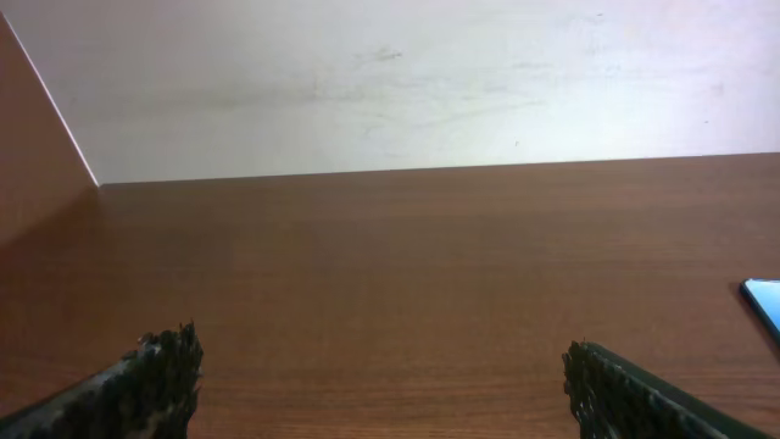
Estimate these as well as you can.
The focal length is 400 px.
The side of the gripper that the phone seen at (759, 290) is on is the right.
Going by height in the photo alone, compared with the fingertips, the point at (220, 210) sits higher.
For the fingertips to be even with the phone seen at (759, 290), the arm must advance 19.9 centimeters.
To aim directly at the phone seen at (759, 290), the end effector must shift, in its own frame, down.
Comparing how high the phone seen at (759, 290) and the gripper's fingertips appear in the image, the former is higher.
